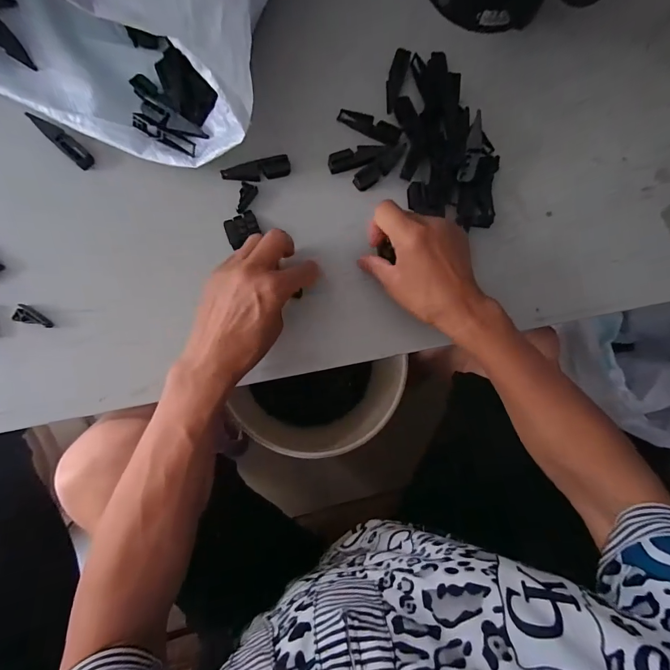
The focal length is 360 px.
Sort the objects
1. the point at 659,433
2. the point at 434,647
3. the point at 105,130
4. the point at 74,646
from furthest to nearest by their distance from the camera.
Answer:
the point at 659,433 > the point at 105,130 > the point at 74,646 > the point at 434,647

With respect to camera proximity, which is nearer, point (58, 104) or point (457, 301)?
point (457, 301)

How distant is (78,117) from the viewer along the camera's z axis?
322 millimetres

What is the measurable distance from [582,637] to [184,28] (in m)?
0.447

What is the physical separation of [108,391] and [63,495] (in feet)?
0.293

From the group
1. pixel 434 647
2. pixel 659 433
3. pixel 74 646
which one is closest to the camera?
pixel 434 647

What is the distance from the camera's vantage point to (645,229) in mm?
415

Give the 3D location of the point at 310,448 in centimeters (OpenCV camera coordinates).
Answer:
(-5.4, 24.6, 77.5)

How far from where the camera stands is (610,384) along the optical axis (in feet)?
1.953

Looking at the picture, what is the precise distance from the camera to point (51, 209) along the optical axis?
12.90 inches

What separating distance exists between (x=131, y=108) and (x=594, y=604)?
51.0 centimetres

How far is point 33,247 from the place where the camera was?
1.061ft

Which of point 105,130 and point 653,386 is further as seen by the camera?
point 653,386

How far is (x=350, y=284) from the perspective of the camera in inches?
13.93

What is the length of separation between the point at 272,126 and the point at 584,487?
43.8 cm

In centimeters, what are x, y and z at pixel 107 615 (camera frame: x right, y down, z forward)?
(-15.6, 19.3, 24.7)

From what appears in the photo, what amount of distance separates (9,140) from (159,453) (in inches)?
12.60

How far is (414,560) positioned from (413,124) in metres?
0.395

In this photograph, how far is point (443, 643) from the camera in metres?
0.199

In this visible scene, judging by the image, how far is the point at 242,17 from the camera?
0.904 feet

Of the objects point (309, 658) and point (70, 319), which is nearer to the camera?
point (309, 658)

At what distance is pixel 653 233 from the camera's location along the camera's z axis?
0.413 metres

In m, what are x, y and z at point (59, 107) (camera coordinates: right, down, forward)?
(-0.248, -0.204, 0.323)
